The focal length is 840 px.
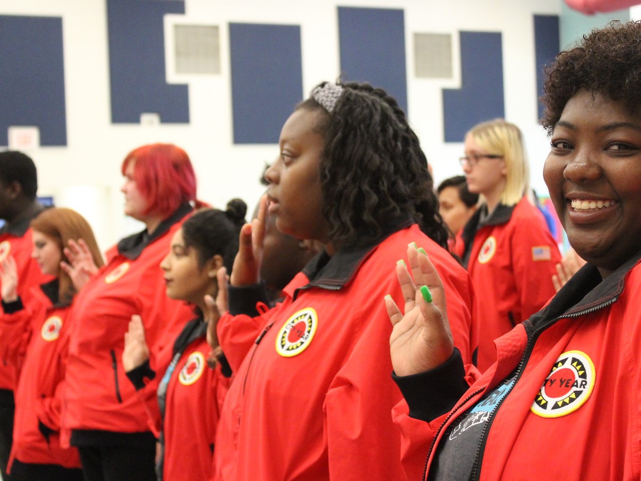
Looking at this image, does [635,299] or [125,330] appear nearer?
[635,299]

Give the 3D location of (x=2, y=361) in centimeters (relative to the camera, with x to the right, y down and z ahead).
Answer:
(-160, 61, 425)

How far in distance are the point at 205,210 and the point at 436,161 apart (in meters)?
7.71

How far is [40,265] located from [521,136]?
2.43 meters

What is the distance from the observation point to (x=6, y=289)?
13.6 feet

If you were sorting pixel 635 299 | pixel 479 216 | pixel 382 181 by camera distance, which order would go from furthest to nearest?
pixel 479 216
pixel 382 181
pixel 635 299

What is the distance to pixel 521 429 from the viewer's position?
1.18 m

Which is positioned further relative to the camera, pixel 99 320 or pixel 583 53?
pixel 99 320

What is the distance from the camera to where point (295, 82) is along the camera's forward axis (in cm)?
1029

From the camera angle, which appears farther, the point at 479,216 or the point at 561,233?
the point at 561,233

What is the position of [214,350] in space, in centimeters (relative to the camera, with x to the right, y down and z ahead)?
(-34, 35, 268)

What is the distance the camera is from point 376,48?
10.5m

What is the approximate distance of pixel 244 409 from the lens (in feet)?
6.42

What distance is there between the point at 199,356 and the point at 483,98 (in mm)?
8582

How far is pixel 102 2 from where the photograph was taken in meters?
9.85

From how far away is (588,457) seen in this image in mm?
1087

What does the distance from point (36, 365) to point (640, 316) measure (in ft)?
10.5

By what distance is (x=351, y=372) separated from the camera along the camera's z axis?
173cm

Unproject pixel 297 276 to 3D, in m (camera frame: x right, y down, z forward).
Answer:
(-0.06, 0.09, 2.23)

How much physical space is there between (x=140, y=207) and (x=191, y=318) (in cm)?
65

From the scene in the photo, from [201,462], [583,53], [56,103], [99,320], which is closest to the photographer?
[583,53]

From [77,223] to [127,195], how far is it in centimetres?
60

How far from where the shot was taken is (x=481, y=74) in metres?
10.8
